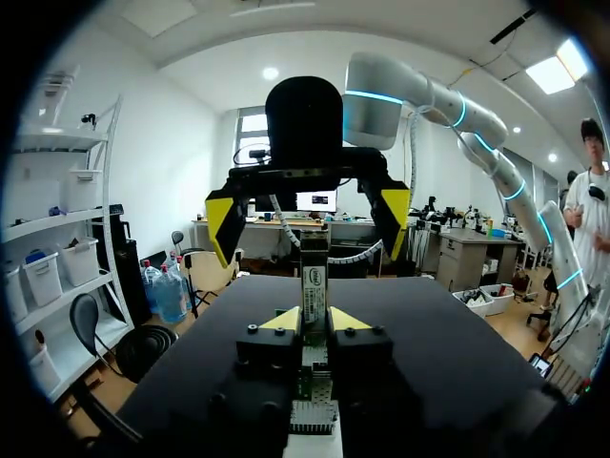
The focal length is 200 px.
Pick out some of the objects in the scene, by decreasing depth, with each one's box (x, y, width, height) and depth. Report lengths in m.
computer monitor: [296, 191, 40, 22], 2.733 m
black chair: [172, 231, 34, 25], 1.924 m
gray cabinet: [437, 239, 49, 52], 1.503 m
beige chair: [180, 251, 60, 67], 1.249 m

